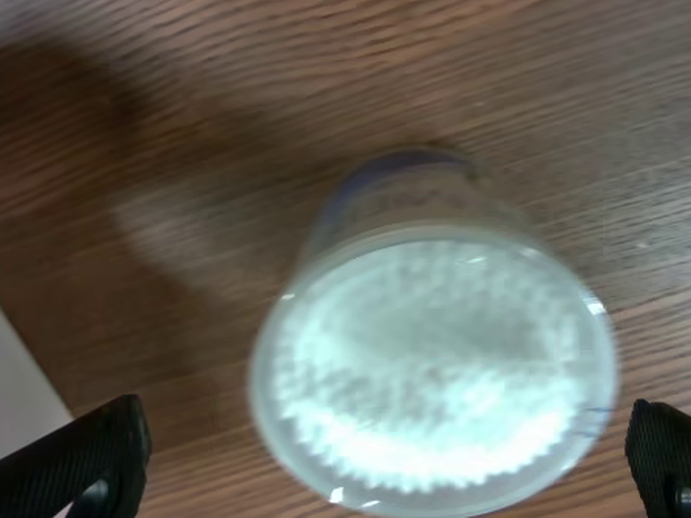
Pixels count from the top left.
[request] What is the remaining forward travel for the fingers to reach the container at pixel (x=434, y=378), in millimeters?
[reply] 18 millimeters
